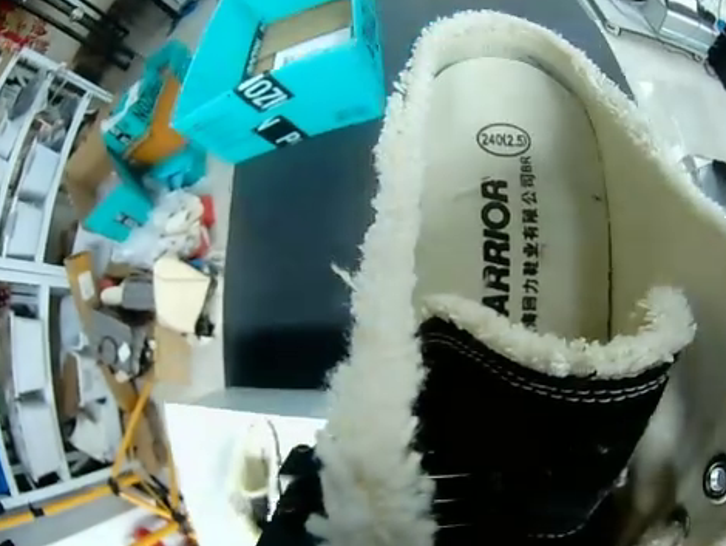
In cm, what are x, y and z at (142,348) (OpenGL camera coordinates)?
(-110.4, -34.4, -132.5)

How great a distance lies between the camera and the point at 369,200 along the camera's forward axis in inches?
17.32

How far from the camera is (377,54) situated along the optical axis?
42.7 centimetres

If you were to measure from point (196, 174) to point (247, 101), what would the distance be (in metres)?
1.324

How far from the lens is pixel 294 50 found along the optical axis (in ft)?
1.767

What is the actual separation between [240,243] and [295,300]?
0.468ft

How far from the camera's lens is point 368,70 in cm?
35.4

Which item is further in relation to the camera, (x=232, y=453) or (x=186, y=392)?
(x=186, y=392)

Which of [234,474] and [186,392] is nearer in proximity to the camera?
[234,474]

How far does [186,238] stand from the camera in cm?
135.3

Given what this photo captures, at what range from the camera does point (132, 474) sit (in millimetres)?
1346

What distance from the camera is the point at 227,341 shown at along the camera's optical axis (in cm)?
48.2

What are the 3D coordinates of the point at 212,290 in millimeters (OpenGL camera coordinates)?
(-664, -63, -1331)

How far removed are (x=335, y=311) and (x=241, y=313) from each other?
160mm

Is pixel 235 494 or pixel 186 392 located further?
pixel 186 392

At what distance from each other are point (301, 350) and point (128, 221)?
1447mm

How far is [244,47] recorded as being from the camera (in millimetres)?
525
